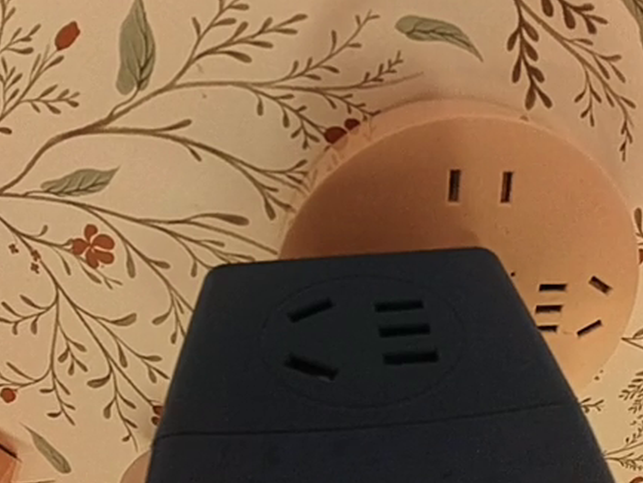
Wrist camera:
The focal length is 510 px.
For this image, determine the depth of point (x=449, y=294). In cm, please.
8
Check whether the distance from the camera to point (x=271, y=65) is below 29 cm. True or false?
true
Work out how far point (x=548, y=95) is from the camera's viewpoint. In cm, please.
13
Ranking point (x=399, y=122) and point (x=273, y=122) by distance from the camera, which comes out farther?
point (x=273, y=122)
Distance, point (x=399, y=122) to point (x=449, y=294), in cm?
5
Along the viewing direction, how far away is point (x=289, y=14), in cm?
13
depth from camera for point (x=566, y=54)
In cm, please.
13
